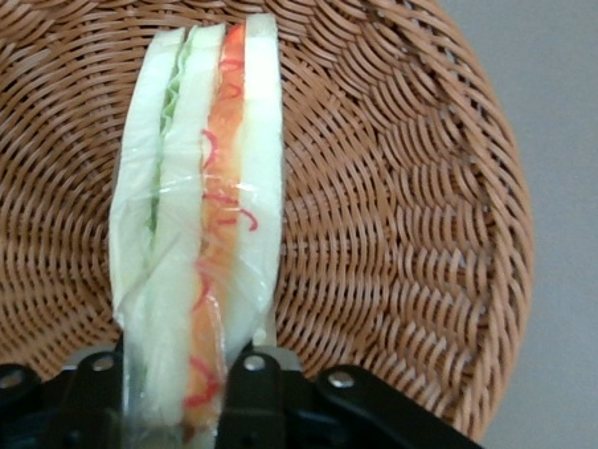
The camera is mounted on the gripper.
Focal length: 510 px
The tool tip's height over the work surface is 9 cm.
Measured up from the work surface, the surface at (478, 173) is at 6 cm.
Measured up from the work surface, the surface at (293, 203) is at 2 cm.
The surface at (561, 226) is 0 cm above the work surface.
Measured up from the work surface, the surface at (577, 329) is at 0 cm.
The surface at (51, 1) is 3 cm above the work surface.
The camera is 25 cm above the work surface.
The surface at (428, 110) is 5 cm above the work surface.
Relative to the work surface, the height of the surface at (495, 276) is 6 cm.
